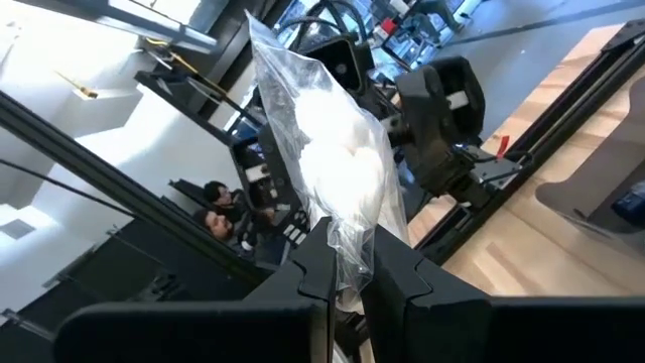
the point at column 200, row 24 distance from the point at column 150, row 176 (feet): 6.4
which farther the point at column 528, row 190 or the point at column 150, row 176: point at column 150, row 176
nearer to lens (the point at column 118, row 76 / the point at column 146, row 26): point at column 146, row 26
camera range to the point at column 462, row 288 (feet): 0.2
